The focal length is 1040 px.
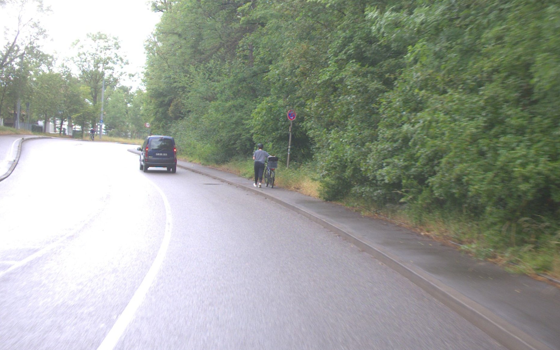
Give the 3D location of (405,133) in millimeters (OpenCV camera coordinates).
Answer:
(2510, -812, 20665)

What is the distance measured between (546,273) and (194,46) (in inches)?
2261

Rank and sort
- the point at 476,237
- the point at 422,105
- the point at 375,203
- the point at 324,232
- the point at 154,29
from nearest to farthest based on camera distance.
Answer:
1. the point at 476,237
2. the point at 324,232
3. the point at 422,105
4. the point at 375,203
5. the point at 154,29

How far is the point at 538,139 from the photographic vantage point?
13.2 m

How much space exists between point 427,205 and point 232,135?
34.3m

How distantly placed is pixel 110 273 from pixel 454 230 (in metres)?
6.83

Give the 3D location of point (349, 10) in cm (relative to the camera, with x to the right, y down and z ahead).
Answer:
(179, -418, 2649)

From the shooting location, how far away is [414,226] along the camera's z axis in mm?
19336

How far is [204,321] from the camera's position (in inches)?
379

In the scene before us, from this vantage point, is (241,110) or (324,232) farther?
(241,110)

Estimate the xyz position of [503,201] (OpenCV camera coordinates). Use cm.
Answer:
(316, 37, 1470)

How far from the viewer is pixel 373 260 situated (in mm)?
14840

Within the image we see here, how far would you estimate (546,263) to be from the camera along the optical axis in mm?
12333

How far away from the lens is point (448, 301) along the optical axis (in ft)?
35.6

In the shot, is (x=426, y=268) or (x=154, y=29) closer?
(x=426, y=268)

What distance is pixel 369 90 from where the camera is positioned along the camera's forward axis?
25.0 metres

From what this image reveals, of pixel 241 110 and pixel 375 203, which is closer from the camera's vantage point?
pixel 375 203

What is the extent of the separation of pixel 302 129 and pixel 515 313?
31.0 meters

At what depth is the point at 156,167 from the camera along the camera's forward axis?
5081 centimetres

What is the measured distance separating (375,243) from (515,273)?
4279 millimetres

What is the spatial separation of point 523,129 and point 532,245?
5.19 feet

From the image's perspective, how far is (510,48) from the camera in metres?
13.6

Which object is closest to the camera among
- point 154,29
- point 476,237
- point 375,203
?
point 476,237
